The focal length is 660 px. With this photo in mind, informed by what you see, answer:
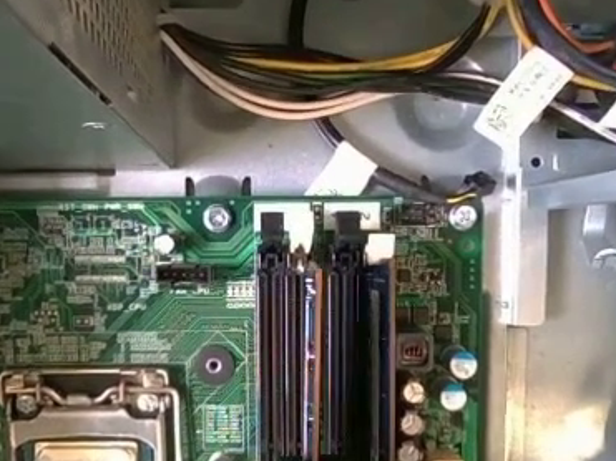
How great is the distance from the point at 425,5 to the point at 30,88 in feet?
0.48

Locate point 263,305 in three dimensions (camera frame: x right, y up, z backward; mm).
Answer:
(-12, -20, -168)

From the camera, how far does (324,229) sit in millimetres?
179

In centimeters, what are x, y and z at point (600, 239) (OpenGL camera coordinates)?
(9.5, -0.3, -22.0)

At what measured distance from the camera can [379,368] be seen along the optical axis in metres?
0.17

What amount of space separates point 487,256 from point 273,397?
0.280ft

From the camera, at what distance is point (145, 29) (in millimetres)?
152

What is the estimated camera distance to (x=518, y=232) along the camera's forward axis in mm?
206

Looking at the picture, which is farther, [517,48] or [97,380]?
[517,48]

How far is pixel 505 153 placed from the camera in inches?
8.21

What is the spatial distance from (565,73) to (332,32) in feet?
0.22

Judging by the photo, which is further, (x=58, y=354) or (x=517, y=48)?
(x=517, y=48)

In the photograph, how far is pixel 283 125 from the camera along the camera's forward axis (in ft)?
0.66

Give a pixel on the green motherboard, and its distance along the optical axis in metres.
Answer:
(63, 296), 0.188 metres

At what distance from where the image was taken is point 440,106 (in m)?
0.21

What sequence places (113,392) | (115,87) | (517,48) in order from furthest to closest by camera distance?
(517,48) > (113,392) > (115,87)

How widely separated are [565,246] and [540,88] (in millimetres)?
63

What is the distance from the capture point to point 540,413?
0.714ft
